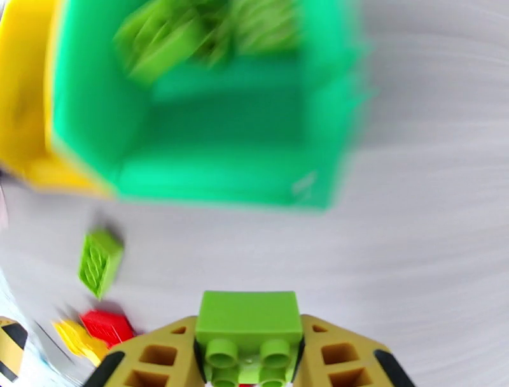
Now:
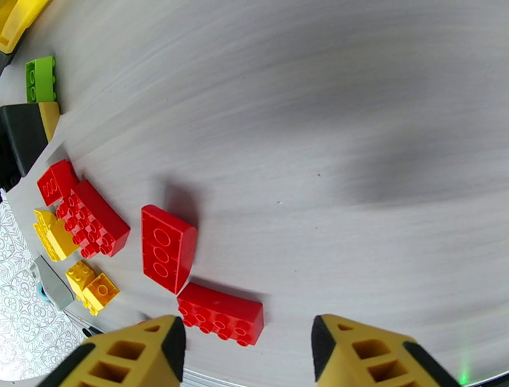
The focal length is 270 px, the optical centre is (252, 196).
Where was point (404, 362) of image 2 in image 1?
on the gripper
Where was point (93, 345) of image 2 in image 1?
on the gripper
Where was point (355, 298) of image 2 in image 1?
out of view
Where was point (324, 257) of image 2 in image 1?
out of view
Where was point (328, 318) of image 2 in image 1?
on the gripper
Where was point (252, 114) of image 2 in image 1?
hidden
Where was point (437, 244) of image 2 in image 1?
out of view
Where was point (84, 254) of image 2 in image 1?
hidden
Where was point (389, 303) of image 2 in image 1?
out of view
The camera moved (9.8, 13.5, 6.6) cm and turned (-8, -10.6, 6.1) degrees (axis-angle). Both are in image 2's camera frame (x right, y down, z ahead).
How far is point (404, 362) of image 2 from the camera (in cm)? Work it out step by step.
Match in image 1: it moves with the camera, so can't triangulate
Depth ≈ 5.1 cm
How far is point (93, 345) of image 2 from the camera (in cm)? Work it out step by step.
Match in image 1: it moves with the camera, so can't triangulate
Depth ≈ 5.9 cm
